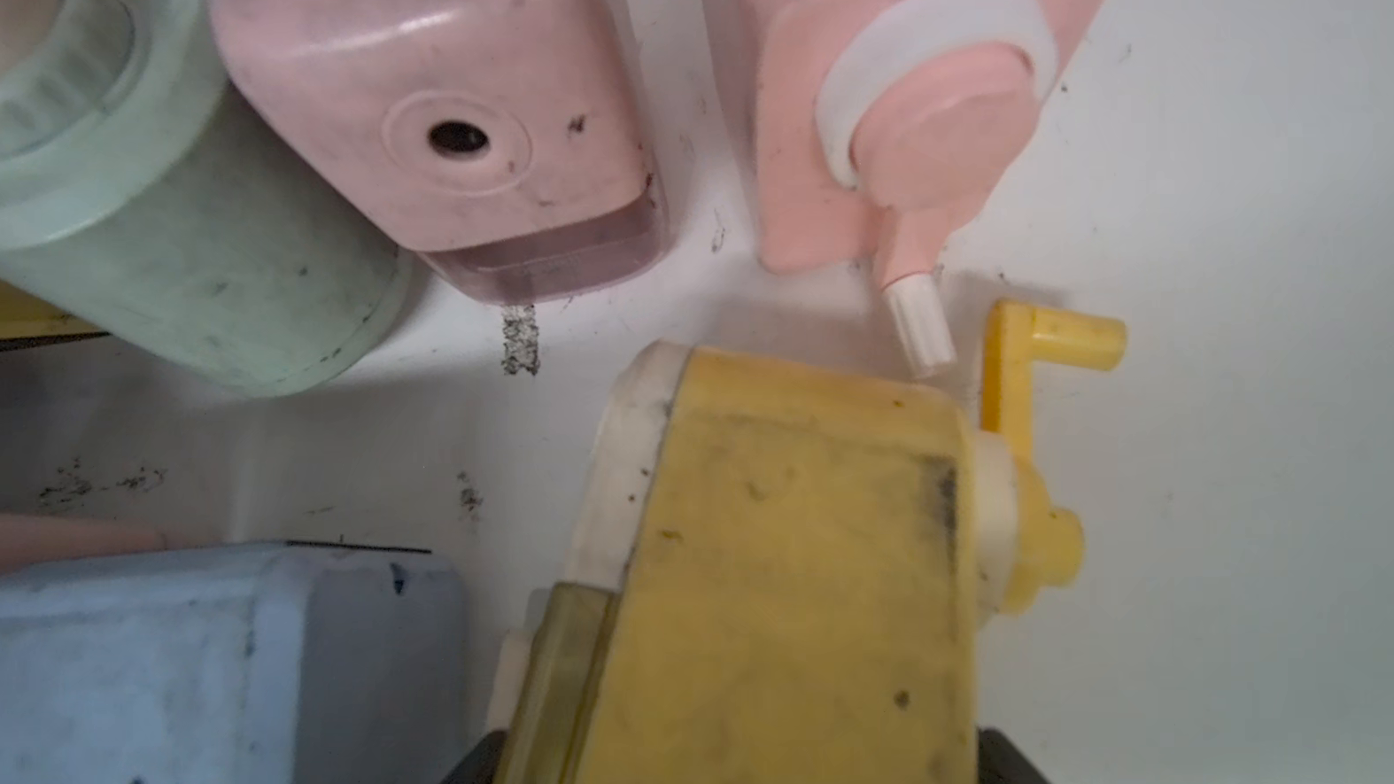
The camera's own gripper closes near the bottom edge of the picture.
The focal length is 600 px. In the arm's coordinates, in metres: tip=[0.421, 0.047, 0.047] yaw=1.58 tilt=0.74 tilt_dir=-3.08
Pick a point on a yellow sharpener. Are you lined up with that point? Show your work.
Yellow sharpener: at (774, 616)
Spot straight below the gripper: (748, 762)
Error right in the picture ≈ 0.005 m
Error up in the picture ≈ 0.022 m
Picture right, in the arm's axes = (cos(yaw), sin(yaw)) = (cos(1.58), sin(1.58)) = (-0.009, 1.000)
Picture up, in the arm's axes = (-sin(yaw), cos(yaw)) = (-1.000, -0.009)
Move = error right × picture right + error up × picture up = 0.005 × (-0.009, 1.000) + 0.022 × (-1.000, -0.009) = (-0.022, 0.005) m
Target = tip + move = (0.421, 0.047) + (-0.022, 0.005) = (0.399, 0.052) m
Length of the move = √((-0.022)² + 0.005²) = 0.023 m
Lined up (within 0.02 m)? 0.023 ≥ 0.02, so no
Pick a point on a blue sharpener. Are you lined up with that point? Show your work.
Blue sharpener: at (127, 724)
Spot straight below the gripper: (748, 762)
Error right in the picture ≈ -0.084 m
Error up in the picture ≈ 0.008 m
Picture right, in the arm's axes = (cos(yaw), sin(yaw)) = (cos(1.58), sin(1.58)) = (-0.009, 1.000)
Picture up, in the arm's axes = (-sin(yaw), cos(yaw)) = (-1.000, -0.009)
Move = error right × picture right + error up × picture up = -0.084 × (-0.009, 1.000) + 0.008 × (-1.000, -0.009) = (-0.007, -0.084) m
Target = tip + move = (0.421, 0.047) + (-0.007, -0.084) = (0.414, -0.037) m
Length of the move = √((-0.007)² + (-0.084)²) = 0.084 m
Lined up (within 0.02 m)? 0.084 ≥ 0.02, so no
